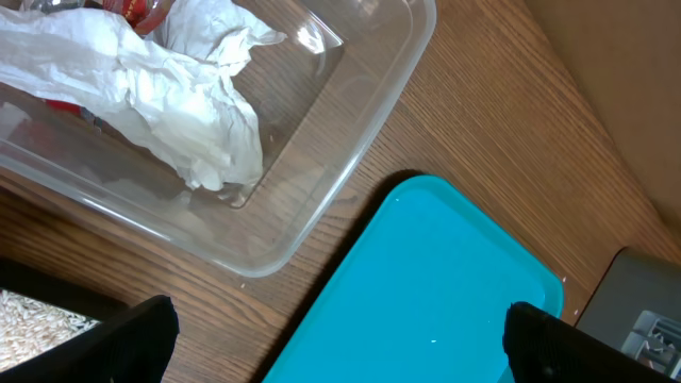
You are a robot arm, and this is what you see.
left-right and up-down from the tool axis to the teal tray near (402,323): 0.063 meters right, 0.199 meters down.
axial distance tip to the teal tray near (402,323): 0.183 meters.
